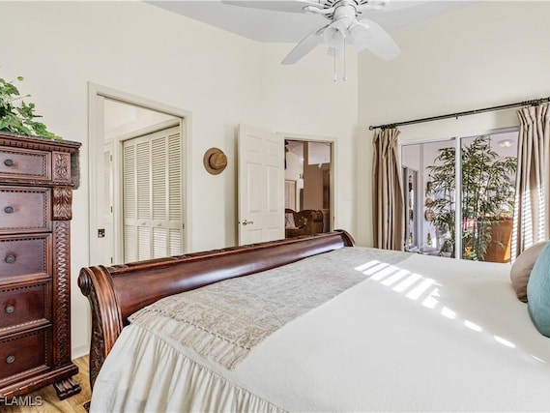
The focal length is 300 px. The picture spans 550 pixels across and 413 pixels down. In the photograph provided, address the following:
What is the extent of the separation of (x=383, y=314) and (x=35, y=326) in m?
1.80

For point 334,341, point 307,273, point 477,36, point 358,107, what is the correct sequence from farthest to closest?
point 358,107, point 477,36, point 307,273, point 334,341

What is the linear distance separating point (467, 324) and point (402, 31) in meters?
3.97

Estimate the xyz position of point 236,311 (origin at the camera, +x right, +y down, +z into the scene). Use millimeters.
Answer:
(-130, 356, 1022)

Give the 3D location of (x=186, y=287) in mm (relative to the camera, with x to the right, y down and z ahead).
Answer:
(-384, 351, 1316)

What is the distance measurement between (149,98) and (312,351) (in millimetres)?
2823

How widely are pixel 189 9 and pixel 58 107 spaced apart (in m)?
1.64

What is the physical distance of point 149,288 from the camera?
1208 millimetres

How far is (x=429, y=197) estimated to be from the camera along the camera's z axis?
3.75 m

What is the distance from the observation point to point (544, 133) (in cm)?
274

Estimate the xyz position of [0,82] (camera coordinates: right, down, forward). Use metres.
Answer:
(-1.56, -0.71, 1.77)

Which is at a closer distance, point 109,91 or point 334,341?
point 334,341

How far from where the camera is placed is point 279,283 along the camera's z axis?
1330 mm

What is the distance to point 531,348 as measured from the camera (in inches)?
30.1

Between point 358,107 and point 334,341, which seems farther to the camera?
point 358,107

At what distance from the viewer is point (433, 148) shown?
3.66 metres

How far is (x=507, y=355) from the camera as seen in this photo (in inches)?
28.6

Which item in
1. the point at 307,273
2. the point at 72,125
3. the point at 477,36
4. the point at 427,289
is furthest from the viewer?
the point at 477,36

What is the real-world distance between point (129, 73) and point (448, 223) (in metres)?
3.77

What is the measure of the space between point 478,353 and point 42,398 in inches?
89.5

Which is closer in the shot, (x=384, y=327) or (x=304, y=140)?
(x=384, y=327)

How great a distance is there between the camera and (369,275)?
1.50 m

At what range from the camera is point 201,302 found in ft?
3.66
